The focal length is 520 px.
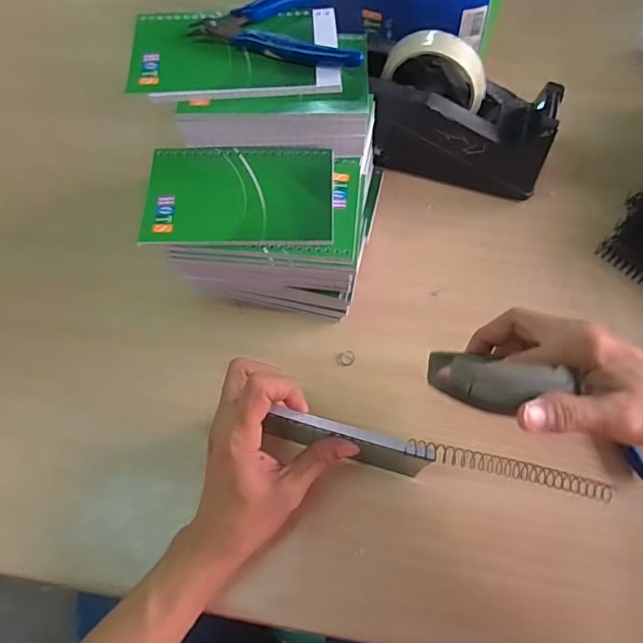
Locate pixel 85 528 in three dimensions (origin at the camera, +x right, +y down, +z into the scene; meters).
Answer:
(-0.174, 0.152, 0.401)

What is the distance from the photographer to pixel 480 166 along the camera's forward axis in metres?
0.486

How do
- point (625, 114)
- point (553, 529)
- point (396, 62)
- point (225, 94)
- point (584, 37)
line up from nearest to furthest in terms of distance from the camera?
point (225, 94) → point (553, 529) → point (396, 62) → point (625, 114) → point (584, 37)

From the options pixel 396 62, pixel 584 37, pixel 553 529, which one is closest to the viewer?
pixel 553 529

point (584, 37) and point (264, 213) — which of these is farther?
point (584, 37)

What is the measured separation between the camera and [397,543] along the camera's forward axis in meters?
0.388

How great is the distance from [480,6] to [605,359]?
0.356 m

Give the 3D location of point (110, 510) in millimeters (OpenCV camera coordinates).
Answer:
(-159, 141, 406)

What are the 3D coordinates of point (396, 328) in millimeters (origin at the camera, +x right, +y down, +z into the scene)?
(65, 5, 448)

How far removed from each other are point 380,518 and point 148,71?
358 millimetres

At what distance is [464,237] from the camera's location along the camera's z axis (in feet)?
1.581

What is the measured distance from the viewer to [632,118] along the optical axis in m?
0.537

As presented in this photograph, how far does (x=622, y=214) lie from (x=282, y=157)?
328 mm

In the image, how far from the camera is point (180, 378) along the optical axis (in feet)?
1.431

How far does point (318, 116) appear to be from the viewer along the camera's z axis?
36.0 cm

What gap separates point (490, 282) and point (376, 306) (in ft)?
0.346

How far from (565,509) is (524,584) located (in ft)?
0.202

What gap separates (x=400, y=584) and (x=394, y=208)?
0.315 metres

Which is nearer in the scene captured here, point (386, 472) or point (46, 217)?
point (386, 472)

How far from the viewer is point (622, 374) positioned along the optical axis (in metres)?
0.273

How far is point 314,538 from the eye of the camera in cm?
38.8

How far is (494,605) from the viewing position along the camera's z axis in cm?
37.5

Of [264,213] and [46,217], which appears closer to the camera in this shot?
[264,213]
